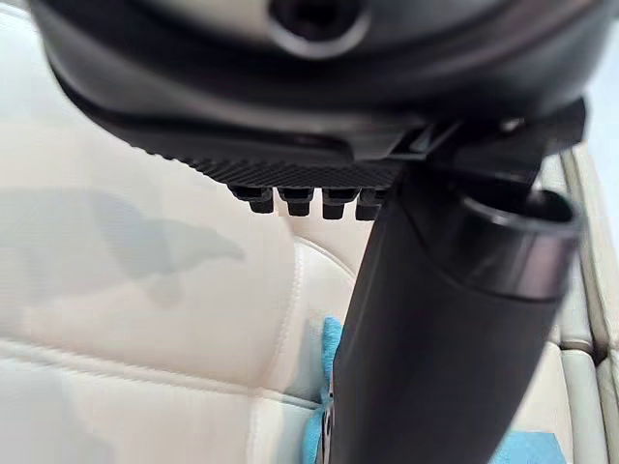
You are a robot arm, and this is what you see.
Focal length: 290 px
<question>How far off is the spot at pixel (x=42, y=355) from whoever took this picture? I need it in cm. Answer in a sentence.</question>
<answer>The estimated depth of the spot at pixel (x=42, y=355) from the camera is 16.5 cm.</answer>
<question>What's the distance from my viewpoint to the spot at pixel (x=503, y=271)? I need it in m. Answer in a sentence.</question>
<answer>Along the camera's viewing axis, the spot at pixel (x=503, y=271) is 0.045 m out.</answer>
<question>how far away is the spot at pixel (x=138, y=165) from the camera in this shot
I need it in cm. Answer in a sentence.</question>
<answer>From the lens, the spot at pixel (x=138, y=165) is about 21.3 cm away.</answer>
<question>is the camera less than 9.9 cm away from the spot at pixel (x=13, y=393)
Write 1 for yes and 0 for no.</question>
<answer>0</answer>
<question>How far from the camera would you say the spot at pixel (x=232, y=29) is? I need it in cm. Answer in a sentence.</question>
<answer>The spot at pixel (x=232, y=29) has a depth from the camera of 3.9 cm.</answer>
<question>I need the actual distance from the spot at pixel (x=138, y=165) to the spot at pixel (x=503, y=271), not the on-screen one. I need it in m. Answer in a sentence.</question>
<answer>The distance of the spot at pixel (x=138, y=165) from the spot at pixel (x=503, y=271) is about 0.242 m.</answer>
